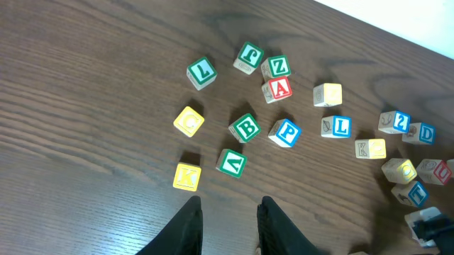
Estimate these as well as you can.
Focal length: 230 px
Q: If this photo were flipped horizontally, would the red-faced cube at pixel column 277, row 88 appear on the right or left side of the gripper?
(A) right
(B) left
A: (B)
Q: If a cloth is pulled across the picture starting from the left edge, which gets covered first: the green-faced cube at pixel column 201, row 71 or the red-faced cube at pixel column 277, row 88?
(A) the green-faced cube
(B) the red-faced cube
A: (A)
